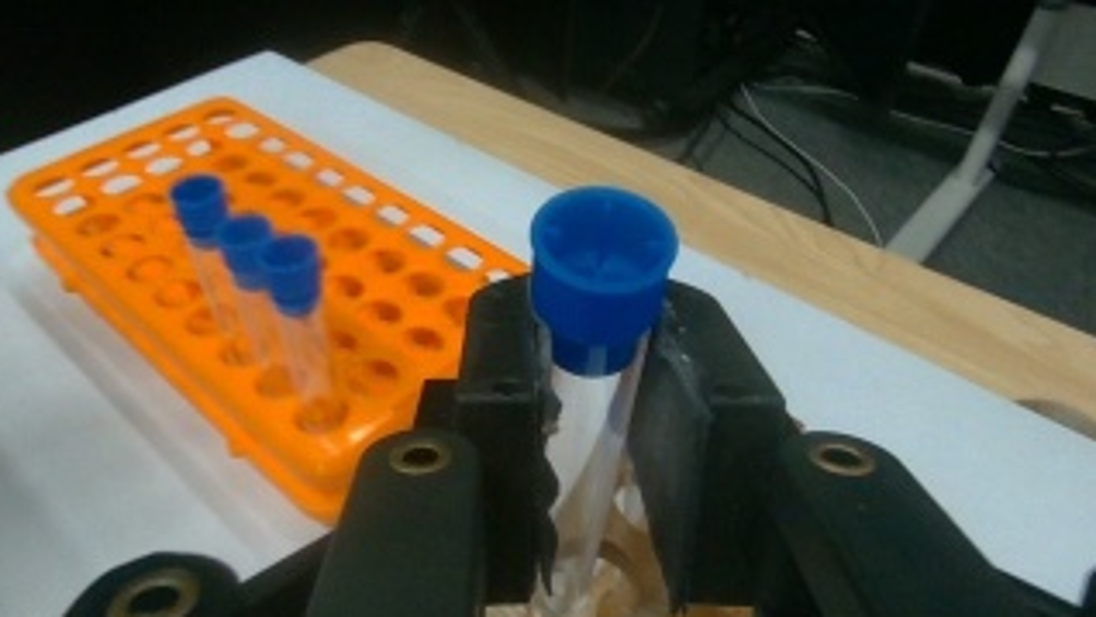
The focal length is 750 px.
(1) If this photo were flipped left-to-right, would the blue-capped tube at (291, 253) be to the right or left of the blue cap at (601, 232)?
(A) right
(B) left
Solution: (A) right
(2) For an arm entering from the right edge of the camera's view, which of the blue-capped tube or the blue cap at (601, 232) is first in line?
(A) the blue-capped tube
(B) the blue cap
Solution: (B) the blue cap
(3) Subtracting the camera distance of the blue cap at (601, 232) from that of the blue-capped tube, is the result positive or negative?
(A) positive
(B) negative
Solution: (A) positive
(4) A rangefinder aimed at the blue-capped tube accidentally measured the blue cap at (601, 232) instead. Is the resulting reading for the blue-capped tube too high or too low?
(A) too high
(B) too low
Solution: (B) too low
